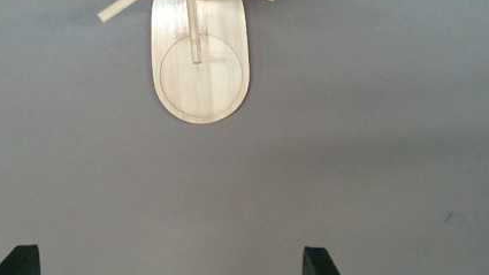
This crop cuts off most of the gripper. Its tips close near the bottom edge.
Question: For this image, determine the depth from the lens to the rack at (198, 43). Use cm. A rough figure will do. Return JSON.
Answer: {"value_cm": 58}

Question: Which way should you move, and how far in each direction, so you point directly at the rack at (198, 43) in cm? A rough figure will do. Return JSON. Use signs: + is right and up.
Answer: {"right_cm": 1, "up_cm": 11}

